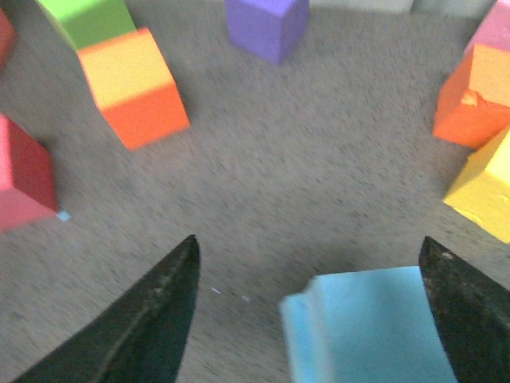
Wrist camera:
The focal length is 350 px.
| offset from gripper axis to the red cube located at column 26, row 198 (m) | left: 0.184 / down: 0.060 |
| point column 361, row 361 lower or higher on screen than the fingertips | lower |
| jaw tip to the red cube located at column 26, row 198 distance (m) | 0.232 |
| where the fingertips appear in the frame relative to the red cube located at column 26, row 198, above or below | below |
